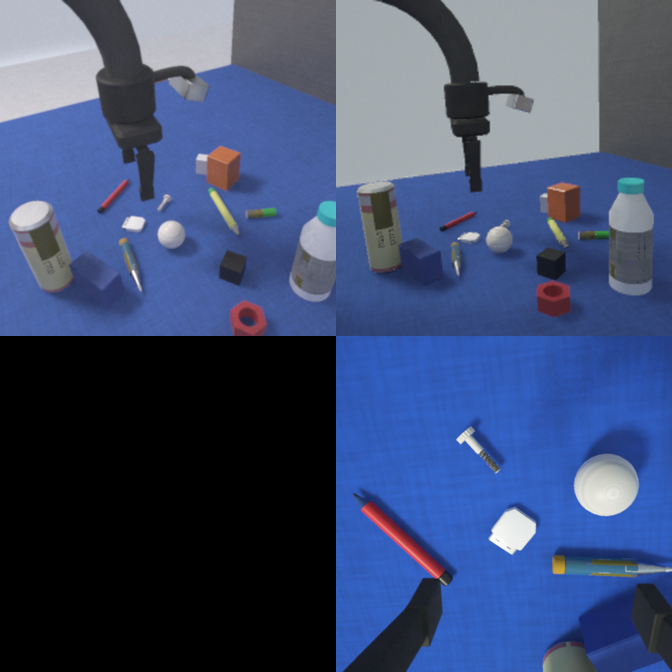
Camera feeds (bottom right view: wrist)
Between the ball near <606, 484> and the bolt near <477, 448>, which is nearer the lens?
ball

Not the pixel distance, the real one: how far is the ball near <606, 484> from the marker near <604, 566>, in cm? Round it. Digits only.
8

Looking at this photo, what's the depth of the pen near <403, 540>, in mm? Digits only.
246

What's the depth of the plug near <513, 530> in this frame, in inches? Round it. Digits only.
9

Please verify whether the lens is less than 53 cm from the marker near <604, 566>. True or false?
True.

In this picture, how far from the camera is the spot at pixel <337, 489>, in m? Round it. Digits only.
0.25

